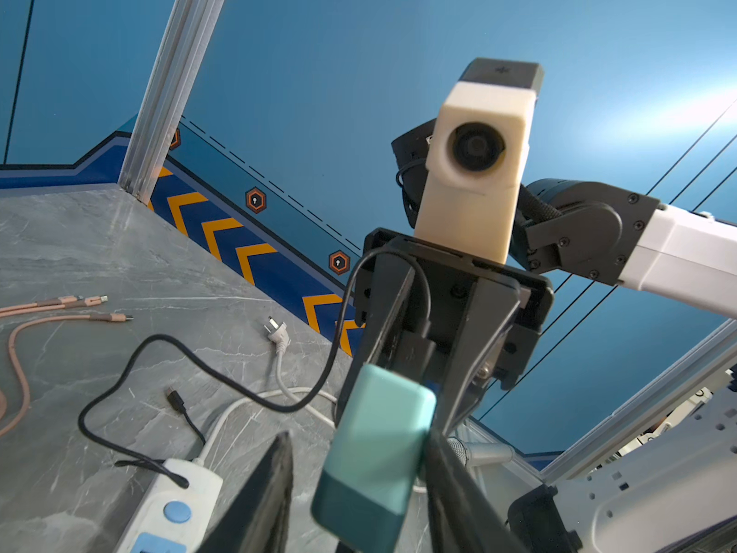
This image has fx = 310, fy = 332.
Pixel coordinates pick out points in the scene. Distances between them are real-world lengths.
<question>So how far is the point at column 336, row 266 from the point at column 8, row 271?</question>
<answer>43.3 centimeters</answer>
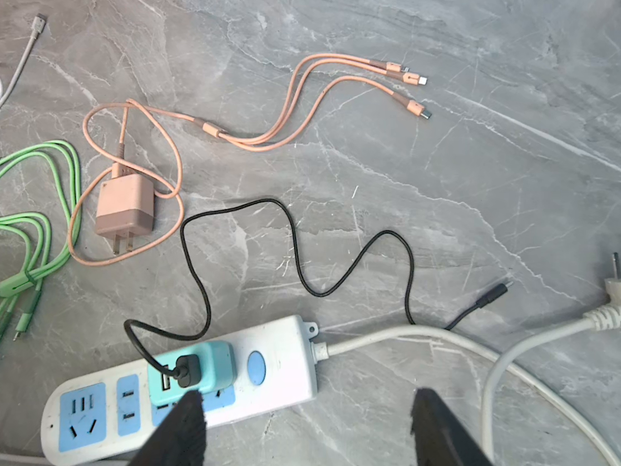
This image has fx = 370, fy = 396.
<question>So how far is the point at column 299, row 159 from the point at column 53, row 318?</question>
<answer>24.5 centimeters</answer>
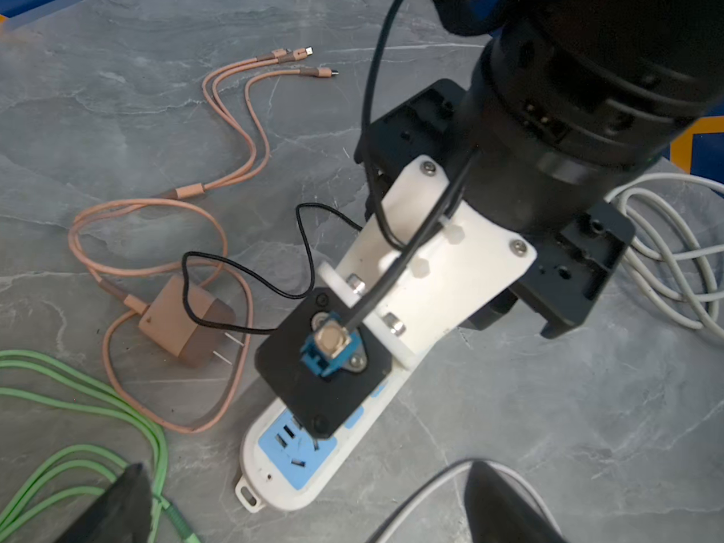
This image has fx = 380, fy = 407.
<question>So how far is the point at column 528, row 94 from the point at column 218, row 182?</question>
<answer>23.2 centimeters</answer>
